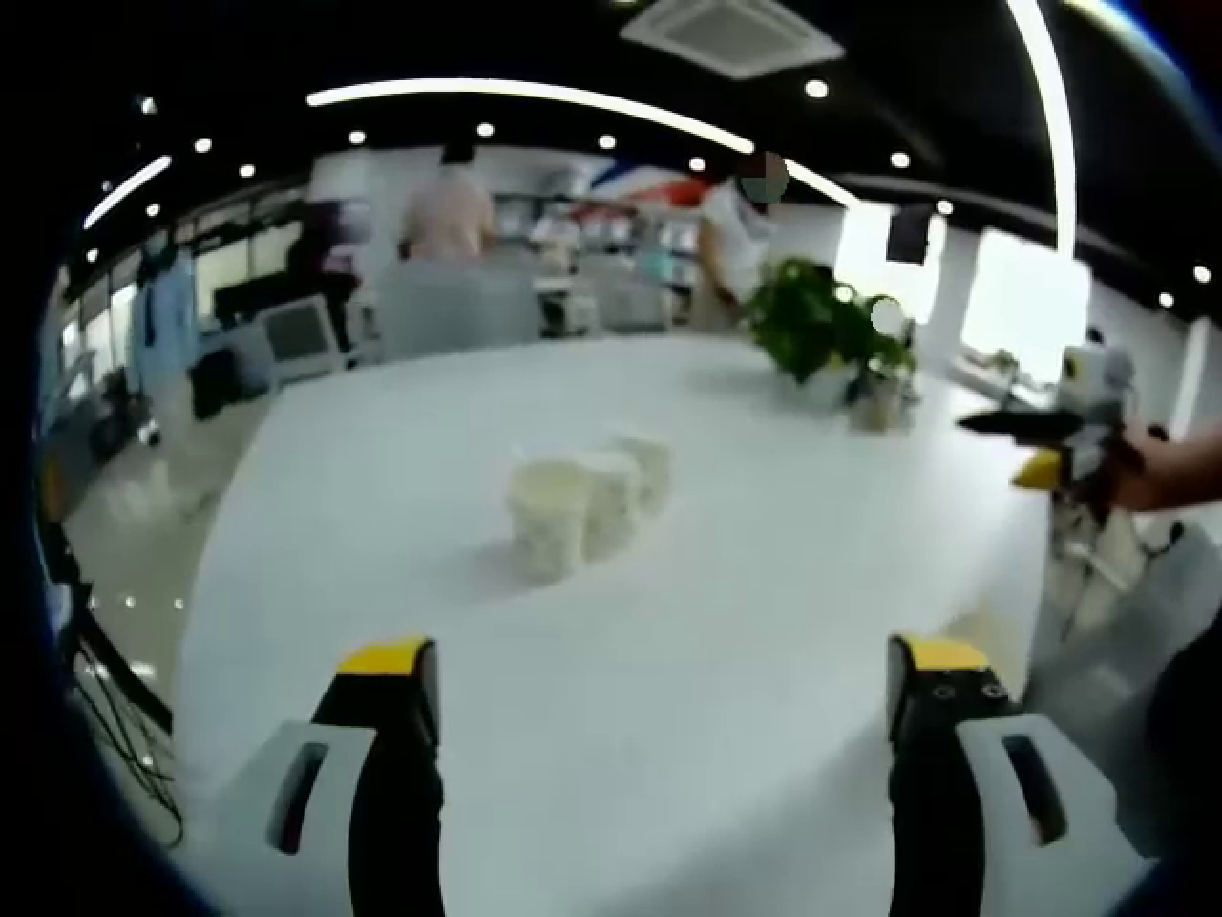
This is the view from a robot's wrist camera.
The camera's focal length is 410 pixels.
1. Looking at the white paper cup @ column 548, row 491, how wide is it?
57 mm or so.
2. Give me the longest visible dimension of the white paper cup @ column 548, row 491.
around 102 mm
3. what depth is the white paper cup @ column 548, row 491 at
About 311 mm.
